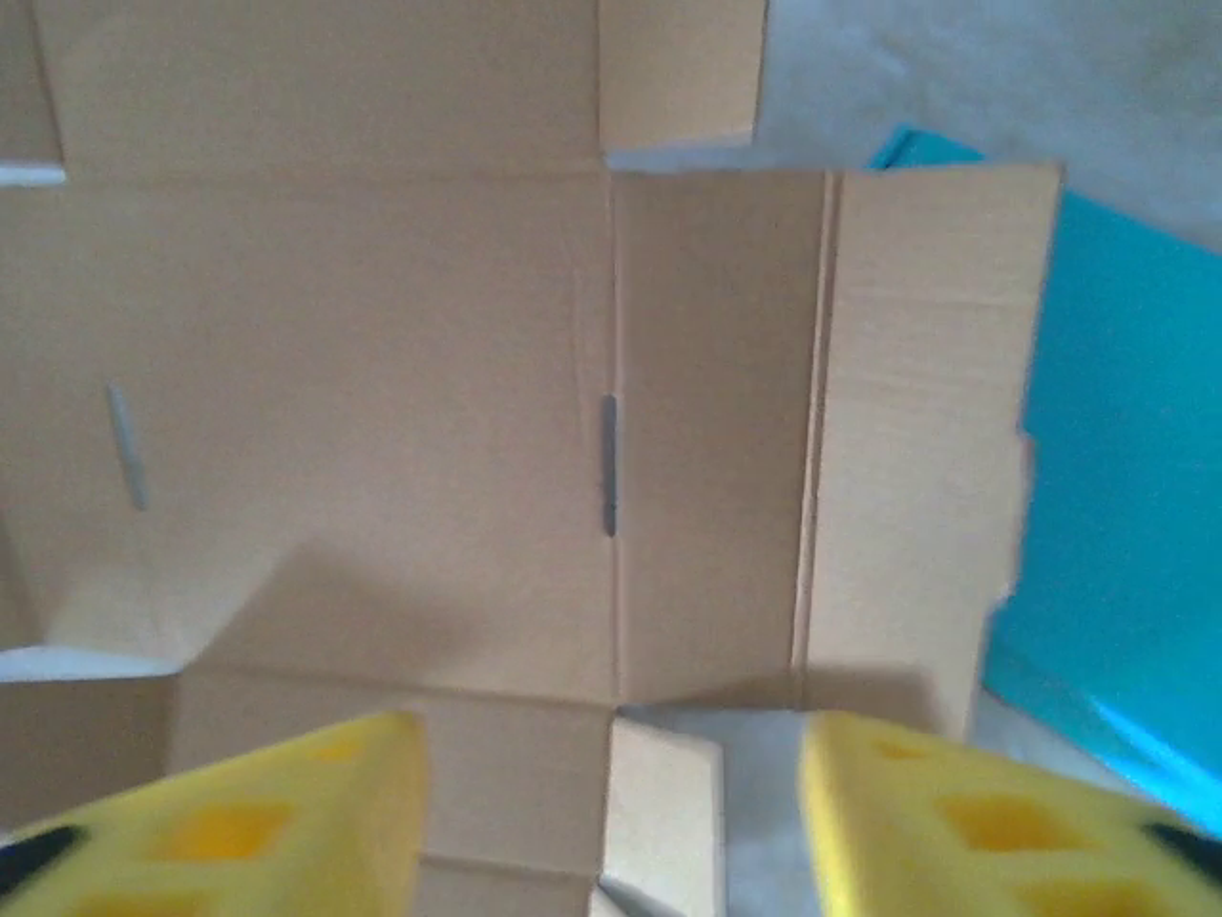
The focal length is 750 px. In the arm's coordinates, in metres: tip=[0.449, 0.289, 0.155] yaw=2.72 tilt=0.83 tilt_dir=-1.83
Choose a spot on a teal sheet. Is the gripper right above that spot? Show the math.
Teal sheet: pixel (1127, 554)
Where the gripper would land: (689, 751)
Gap right in the image ≈ 0.113 m
Gap up in the image ≈ 0.045 m
Image right, in the arm's axes = (cos(yaw), sin(yaw)) = (cos(2.72), sin(2.72)) = (-0.912, 0.409)
Image up, in the arm's axes = (-sin(yaw), cos(yaw)) = (-0.409, -0.912)
Move = gap right × image right + gap up × image up = 0.113 × (-0.912, 0.409) + 0.045 × (-0.409, -0.912) = (-0.121, 0.005) m
Target = tip + move = (0.449, 0.289) + (-0.121, 0.005) = (0.328, 0.294) m
Distance to move = √((-0.121)² + 0.005²) = 0.121 m
Lined up (within 0.02 m)? 0.121 ≥ 0.02, so no
